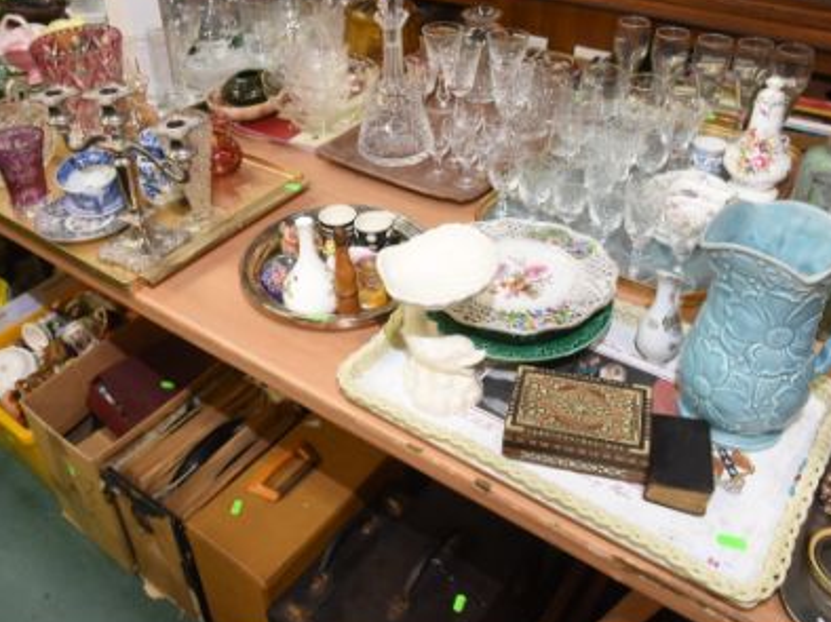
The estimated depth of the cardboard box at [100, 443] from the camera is 189.8cm.
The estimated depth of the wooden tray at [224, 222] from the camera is 166.9cm.
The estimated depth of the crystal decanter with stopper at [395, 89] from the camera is 182.5cm.
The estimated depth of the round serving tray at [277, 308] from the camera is 151.4cm.
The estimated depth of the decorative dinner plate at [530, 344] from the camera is 140.0cm.
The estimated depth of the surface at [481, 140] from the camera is 173.0cm.
